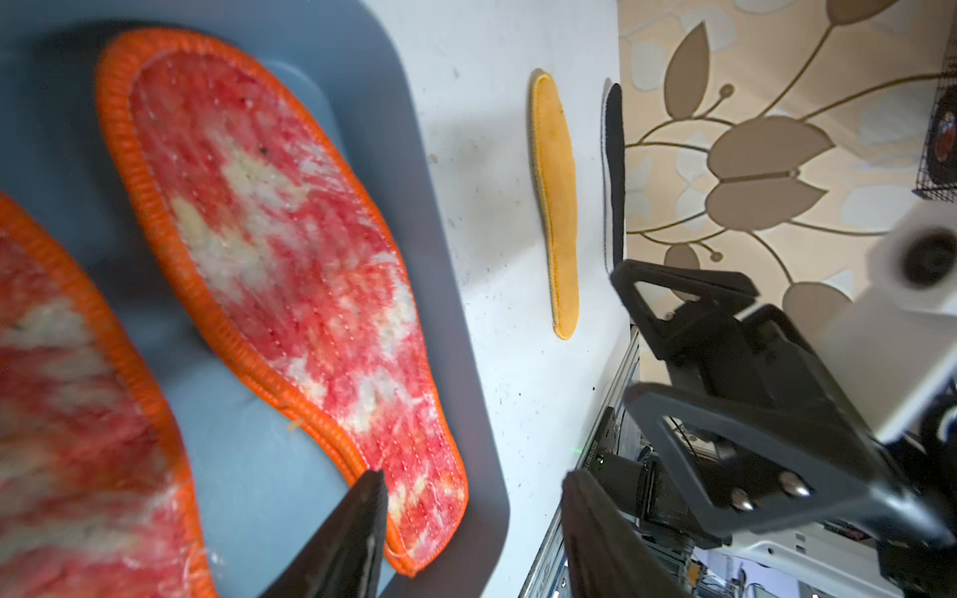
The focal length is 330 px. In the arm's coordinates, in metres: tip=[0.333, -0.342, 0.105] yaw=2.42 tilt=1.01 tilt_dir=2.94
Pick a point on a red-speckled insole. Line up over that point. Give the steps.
Red-speckled insole: pixel (247, 194)
Where the gripper would land: (346, 429)
Offset right in the image ≈ -0.034 m
Offset up in the image ≈ 0.081 m
Image right, in the arm's axes = (cos(yaw), sin(yaw)) = (cos(2.42), sin(2.42)) = (-0.751, 0.661)
Image up, in the arm's axes = (-sin(yaw), cos(yaw)) = (-0.661, -0.751)
Move = offset right × image right + offset up × image up = -0.034 × (-0.751, 0.661) + 0.081 × (-0.661, -0.751) = (-0.028, -0.083) m
Target = tip + move = (0.333, -0.342) + (-0.028, -0.083) = (0.305, -0.425) m
Distance to move = √((-0.028)² + (-0.083)²) = 0.088 m
Lined up before moving (within 0.02 m)? 0.088 ≥ 0.02, so no
